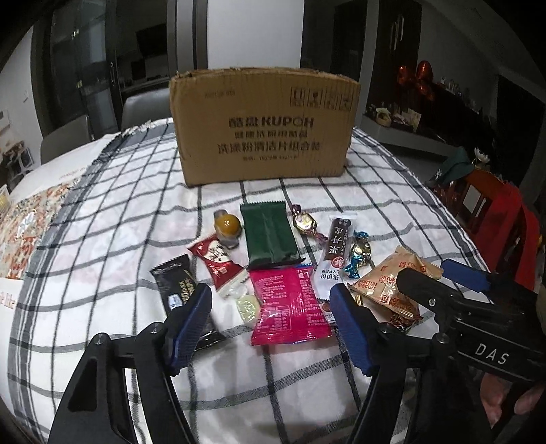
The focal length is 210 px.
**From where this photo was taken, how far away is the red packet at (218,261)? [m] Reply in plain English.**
From the lens, the red packet at (218,261) is about 0.17 m away.

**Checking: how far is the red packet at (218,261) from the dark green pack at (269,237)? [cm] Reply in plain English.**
As the crow flies, the red packet at (218,261) to the dark green pack at (269,237) is 6 cm.

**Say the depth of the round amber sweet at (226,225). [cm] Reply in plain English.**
The round amber sweet at (226,225) sits 21 cm from the camera.

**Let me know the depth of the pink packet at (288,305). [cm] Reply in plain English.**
The pink packet at (288,305) has a depth from the camera of 14 cm.

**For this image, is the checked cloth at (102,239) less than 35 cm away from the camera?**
yes

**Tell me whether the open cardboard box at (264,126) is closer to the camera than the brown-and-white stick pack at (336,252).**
no

